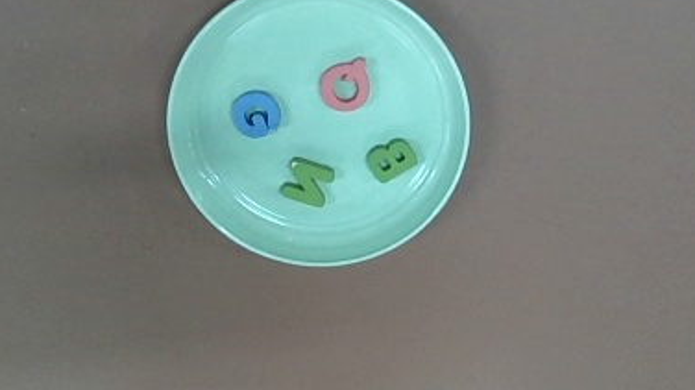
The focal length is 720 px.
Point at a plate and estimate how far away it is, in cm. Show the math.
Location: (318, 113)
Edges: (167, 122), (468, 122)
Size in the image = 468 - 167 = 301 px
Physical size ≈ 19.7 cm
Distance = focal length × physical size / size in the image = 720 × 19.7 / 301 = 47.1 cm
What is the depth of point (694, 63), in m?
0.485
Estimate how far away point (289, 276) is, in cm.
53.4
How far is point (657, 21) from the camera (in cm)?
47.5
